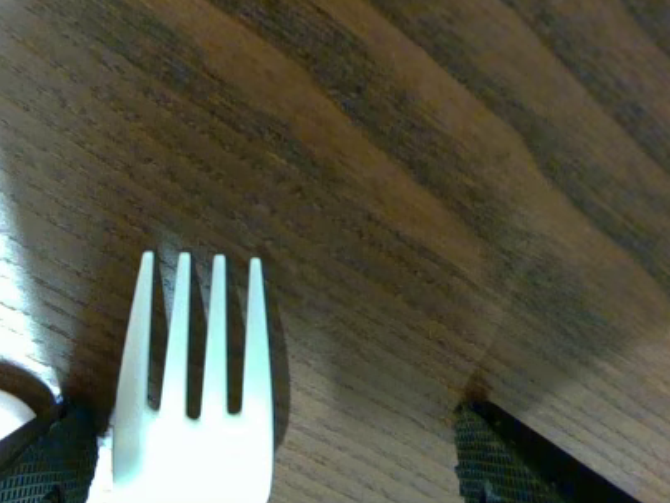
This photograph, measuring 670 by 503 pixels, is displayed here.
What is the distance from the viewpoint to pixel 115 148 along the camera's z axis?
69 millimetres

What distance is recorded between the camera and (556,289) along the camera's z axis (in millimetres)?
89

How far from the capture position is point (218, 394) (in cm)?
8.4

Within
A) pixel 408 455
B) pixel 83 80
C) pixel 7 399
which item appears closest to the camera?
pixel 83 80

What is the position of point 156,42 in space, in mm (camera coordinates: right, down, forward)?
(-22, -26, 63)

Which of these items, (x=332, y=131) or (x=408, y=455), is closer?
(x=332, y=131)

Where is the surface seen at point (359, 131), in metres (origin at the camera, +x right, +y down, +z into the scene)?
(0.003, -0.016, 0.072)

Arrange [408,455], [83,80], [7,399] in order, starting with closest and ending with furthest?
1. [83,80]
2. [7,399]
3. [408,455]

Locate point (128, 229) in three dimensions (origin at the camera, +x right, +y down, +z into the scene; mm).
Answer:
(-30, -3, 75)

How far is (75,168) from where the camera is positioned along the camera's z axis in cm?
6.9

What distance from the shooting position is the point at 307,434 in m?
0.100

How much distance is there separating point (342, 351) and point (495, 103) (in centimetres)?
4.4

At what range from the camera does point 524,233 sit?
0.272ft

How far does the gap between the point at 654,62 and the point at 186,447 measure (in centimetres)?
8.5

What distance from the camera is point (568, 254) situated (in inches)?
3.37

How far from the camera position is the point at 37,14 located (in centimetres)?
6.0

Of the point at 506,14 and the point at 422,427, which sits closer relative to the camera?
the point at 506,14

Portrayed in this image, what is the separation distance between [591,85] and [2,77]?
0.075 metres

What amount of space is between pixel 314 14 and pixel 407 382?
0.202ft

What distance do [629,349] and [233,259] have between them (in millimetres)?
68

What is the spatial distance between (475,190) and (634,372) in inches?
1.89

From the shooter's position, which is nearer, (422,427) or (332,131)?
(332,131)

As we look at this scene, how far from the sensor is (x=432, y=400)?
98 mm
